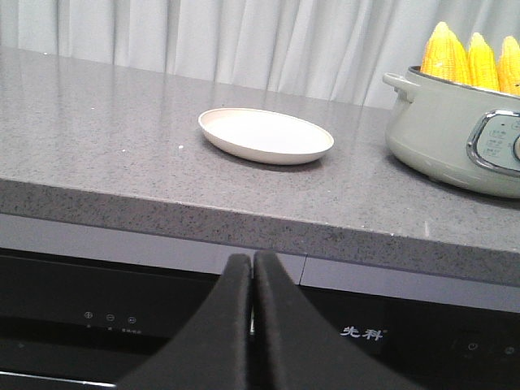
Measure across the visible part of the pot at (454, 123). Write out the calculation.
True size ≈ 12.2 cm
Edge pixels: (438, 180), (466, 85)
Apparent size = √((466 - 438)² + (180 - 85)²) = 99 px
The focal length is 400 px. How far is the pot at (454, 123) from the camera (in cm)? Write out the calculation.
Distance = focal length × true size / apparent size = 400 × 12.2 / 99 = 49.3 cm
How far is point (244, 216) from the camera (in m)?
0.397
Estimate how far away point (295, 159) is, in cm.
50.8
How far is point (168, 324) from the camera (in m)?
0.465
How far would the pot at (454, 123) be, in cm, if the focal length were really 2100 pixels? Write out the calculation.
Distance = focal length × true size / apparent size = 2100 × 12.2 / 99 = 258.8 cm
